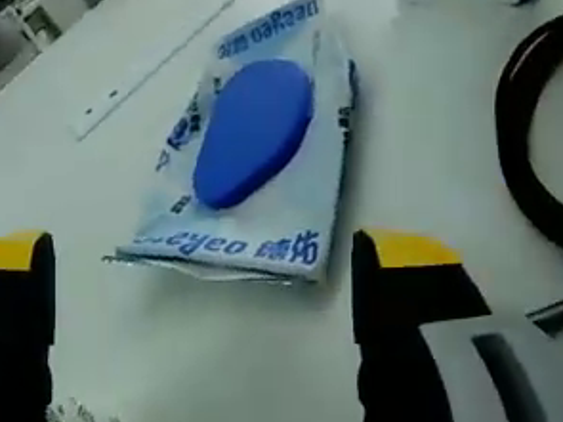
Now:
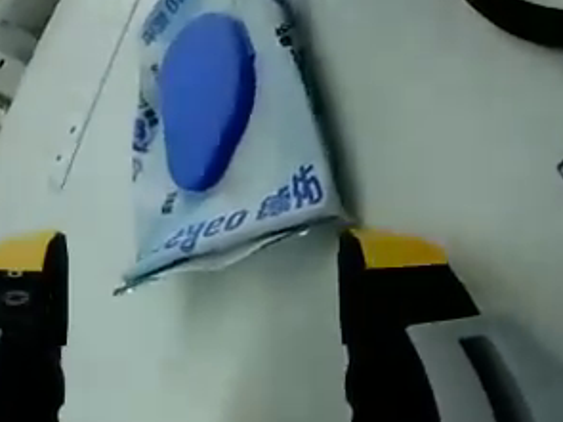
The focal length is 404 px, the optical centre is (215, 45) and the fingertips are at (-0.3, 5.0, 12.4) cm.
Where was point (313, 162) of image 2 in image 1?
[319, 232]
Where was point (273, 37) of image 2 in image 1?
[334, 113]
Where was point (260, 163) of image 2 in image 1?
[275, 210]
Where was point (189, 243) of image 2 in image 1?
[189, 248]
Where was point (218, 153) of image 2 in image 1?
[242, 185]
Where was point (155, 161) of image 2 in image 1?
[183, 162]
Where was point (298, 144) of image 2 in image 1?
[314, 211]
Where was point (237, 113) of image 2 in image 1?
[274, 160]
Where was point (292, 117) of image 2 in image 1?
[318, 187]
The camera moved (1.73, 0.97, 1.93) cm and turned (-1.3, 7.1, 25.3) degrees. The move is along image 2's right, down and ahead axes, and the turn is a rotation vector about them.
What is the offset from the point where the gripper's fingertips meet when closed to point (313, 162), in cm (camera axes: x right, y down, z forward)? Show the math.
In image 1: (319, 232)
Lens distortion: too large to triangulate
Estimated depth ≈ 13.9 cm
Right of the camera ≈ 3.6 cm
Down from the camera ≈ 4.2 cm
From the fingertips = (right, down, depth) - fingertips = (3.6, 4.2, 13.9) - (-0.3, 5.0, 12.4) = (3.9, -0.8, 1.5) cm
Between the fingers? maybe
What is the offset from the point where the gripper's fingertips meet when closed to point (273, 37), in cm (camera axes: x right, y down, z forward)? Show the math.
In image 1: (334, 113)
Lens distortion: too large to triangulate
Estimated depth ≈ 19.0 cm
Right of the camera = (x - centre x) * depth / focal length = (273 - 215) * 19.0 / 404 = 2.7 cm
Down from the camera = (y - centre y) * depth / focal length = (37 - 45) * 19.0 / 404 = -0.4 cm
From the fingertips = (right, down, depth) - fingertips = (2.7, -0.4, 19.0) - (-0.3, 5.0, 12.4) = (3.0, -5.4, 6.6) cm
Between the fingers? no
